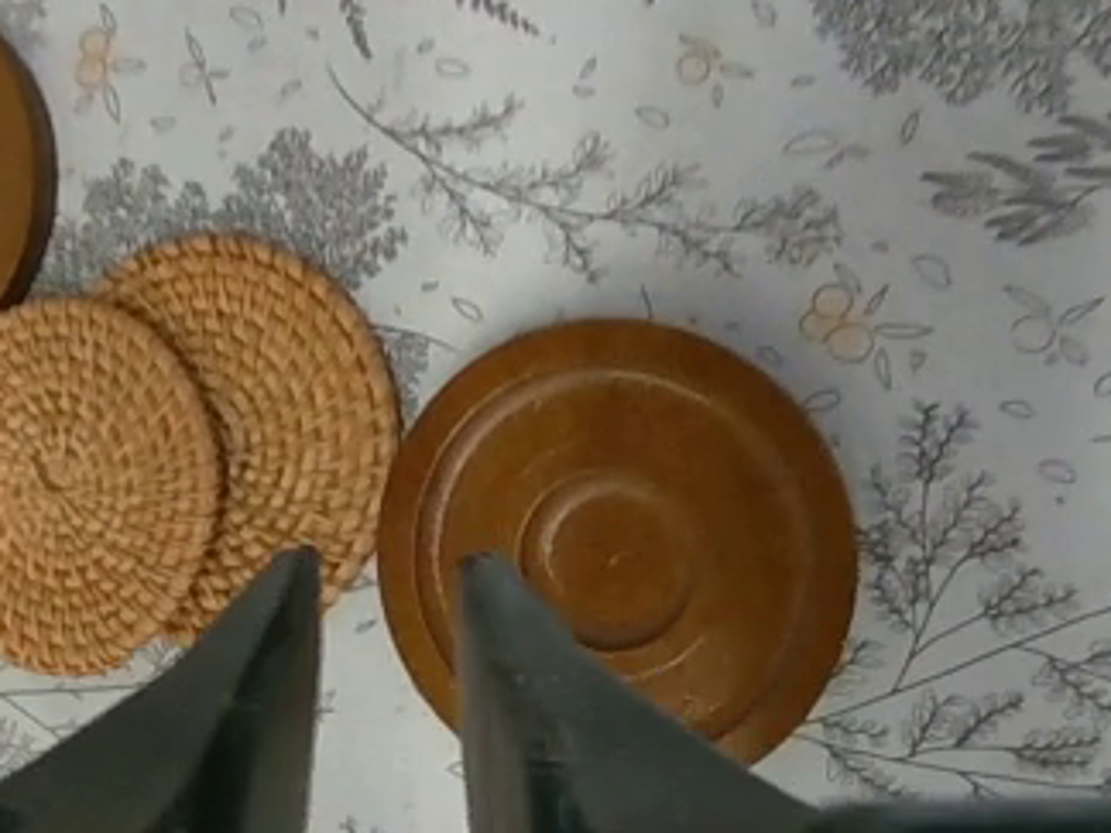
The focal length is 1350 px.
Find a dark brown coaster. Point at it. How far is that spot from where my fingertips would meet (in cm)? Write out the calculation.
Where the fingertips would meet: at (386, 584), depth: about 14.9 cm
Dark brown coaster: at (660, 488), depth: about 30.0 cm
Ahead = object depth - fingertip depth = 30.0 - 14.9 = 15.1 cm
Right of the fingertips: about 6.0 cm
Down from the fingertips: about -0.3 cm
Distance = sqrt(ahead^2 + right^2 + down^2) = sqrt(15.1^2 + 6.0^2 + (-0.3)^2) = 16.3 cm
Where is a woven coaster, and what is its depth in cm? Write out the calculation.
Location: (63, 478)
Edge pixels: (66, 303), (66, 673)
Apparent size = 673 - 303 = 370 px
Real size: about 9.7 cm
Depth = focal length * real size / apparent size = 1350 * 9.7 / 370 = 35.4 cm
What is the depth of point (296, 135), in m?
0.34
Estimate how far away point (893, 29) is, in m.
0.29
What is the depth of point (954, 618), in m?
0.29
